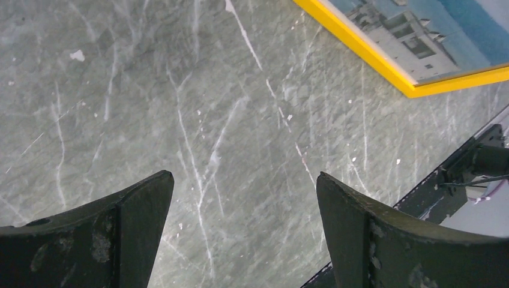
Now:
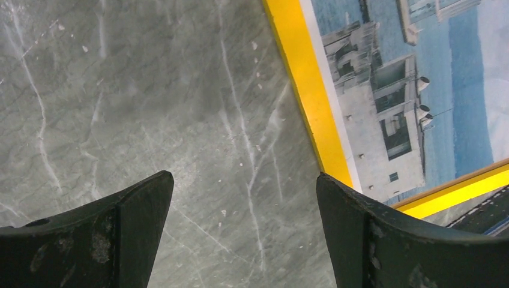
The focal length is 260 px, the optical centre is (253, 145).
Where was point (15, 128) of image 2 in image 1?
[43, 163]
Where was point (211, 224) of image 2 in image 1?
[171, 235]
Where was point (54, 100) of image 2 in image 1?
[71, 145]
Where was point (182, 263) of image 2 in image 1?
hidden
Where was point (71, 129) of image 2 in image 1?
[79, 163]
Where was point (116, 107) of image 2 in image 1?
[110, 149]
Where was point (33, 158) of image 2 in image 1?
[50, 183]
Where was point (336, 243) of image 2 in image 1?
on the gripper
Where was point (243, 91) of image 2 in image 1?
[193, 139]
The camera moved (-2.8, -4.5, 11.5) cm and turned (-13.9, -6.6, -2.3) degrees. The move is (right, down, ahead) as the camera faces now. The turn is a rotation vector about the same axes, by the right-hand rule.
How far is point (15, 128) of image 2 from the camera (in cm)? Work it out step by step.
Same point in image 1: (43, 163)
Lens distortion: small
Without the rotation = (43, 163) rotated by (13.9, 6.6, 2.3) degrees = (86, 93)
Shift in x = 86 − 15 = 71 px
Pixels from centre = 86 − 253 = -167 px
Depth = (focal length × move right − pixels from centre × move ahead) / shift = (260 × (-2.8) − (-167) × 11.5) / 71 = (-728 − (-1920.5)) / 71 = 1192.5 / 71 = 16.8 cm
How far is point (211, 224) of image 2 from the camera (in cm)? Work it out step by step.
Same point in image 1: (171, 235)
Lens distortion: small
Without the rotation = (171, 235) rotated by (13.9, 6.6, 2.3) degrees = (204, 165)
Shift in y = 165 − 224 = -59 px
Pixels from centre = 165 − 145 = 20 px
Depth = (focal length × move down − pixels from centre × move ahead) / shift = (260 × (-4.5) − 20 × 11.5) / (-59) = (-1170 − 230) / (-59) = -1400 / (-59) = 23.7 cm
